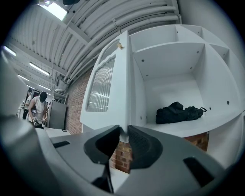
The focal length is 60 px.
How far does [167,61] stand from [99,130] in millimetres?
391

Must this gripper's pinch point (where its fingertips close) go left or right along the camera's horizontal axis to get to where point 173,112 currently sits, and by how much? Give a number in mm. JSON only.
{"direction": "right", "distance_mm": 232}

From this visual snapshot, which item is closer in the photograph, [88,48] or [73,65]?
[88,48]

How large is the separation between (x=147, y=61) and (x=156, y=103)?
9.85 inches

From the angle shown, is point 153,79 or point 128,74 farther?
point 153,79

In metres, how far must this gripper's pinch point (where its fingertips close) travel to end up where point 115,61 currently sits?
0.20

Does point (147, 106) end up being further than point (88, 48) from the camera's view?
No

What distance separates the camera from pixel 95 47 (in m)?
0.90

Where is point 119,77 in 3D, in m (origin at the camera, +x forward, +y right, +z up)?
(0.150, -0.011, 0.054)

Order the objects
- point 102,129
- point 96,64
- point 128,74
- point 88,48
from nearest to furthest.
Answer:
point 102,129 < point 128,74 < point 96,64 < point 88,48

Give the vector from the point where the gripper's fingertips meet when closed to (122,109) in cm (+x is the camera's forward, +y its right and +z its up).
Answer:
(1.7, 0.5, 2.7)

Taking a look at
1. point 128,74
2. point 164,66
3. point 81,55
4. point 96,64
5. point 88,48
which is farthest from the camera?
point 81,55

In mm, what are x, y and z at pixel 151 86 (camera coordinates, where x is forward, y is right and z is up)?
(380, 193, 75)

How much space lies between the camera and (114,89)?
0.15 metres

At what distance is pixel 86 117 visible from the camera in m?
0.21

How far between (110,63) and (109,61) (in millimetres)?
26

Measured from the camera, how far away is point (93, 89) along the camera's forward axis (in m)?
0.27

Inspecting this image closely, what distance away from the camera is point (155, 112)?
32.0cm

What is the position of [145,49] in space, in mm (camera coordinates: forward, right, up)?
(201, 95, 211)

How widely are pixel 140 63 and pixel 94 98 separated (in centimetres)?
29.1

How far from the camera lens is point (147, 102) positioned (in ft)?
1.20

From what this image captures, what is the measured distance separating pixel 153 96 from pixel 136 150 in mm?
344

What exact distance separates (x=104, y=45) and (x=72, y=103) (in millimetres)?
1661

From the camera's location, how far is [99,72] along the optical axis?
0.28 metres

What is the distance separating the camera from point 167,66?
0.27 meters

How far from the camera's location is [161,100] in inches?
12.64

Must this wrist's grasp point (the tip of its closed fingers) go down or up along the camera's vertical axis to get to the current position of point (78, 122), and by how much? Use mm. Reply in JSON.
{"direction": "down", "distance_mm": 417}
